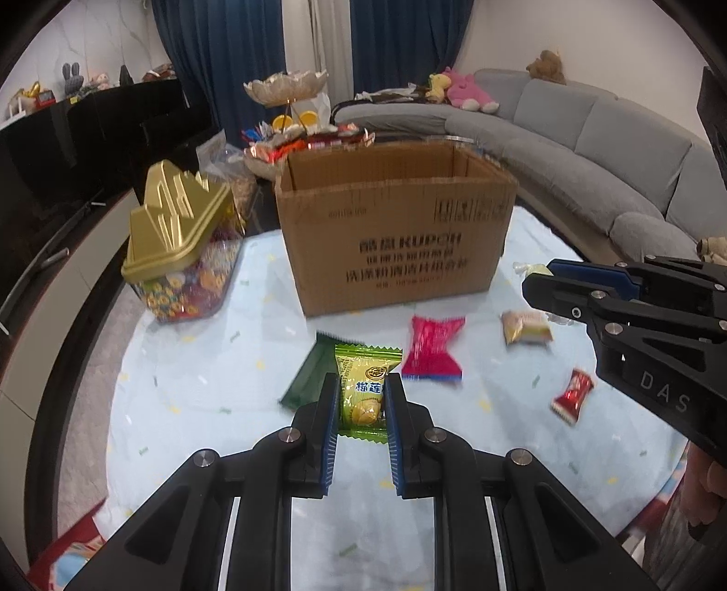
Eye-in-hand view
**Question:** Find the distance between the spot at pixel (225, 475) and the camera. No need to be exact. Tell me briefly.
**Answer:** Maybe 61 millimetres.

**Question:** Is the spot at pixel (471, 265) more distant from the camera than 100 millimetres? (yes/no)
**Answer:** Yes.

**Question:** How far back from the lens is the spot at pixel (273, 112)? No need to be exact. Tell me briefly.
**Answer:** Close to 2017 millimetres.

**Question:** How far does the camera sit from the spot at pixel (401, 303)? No need to be exact. Tell me briefly.
**Answer:** Approximately 323 millimetres.

**Question:** Compared with the spot at pixel (440, 197), is the spot at pixel (374, 518) closer to the camera? (yes/no)
**Answer:** Yes.

